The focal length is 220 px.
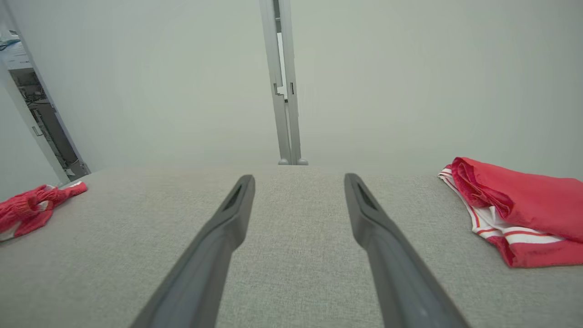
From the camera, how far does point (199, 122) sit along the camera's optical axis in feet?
2.752

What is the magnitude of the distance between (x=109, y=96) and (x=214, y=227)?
109.1cm

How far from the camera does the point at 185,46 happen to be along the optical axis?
721 mm

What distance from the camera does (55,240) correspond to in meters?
0.328

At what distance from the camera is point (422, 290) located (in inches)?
2.21

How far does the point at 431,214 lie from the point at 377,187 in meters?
0.090

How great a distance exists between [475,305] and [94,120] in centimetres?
129.8

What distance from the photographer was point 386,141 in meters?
0.724

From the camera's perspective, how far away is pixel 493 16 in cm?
52.2

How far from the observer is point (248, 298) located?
22.3 cm

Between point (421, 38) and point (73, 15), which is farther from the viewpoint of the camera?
point (73, 15)

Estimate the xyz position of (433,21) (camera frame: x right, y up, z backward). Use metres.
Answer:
(0.365, 0.365, -0.556)

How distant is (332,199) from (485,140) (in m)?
0.613

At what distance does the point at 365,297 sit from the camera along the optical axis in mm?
212

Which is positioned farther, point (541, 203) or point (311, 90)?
point (311, 90)

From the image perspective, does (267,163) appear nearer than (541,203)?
No

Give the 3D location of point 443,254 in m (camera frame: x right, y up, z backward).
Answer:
(0.170, -0.101, -0.245)
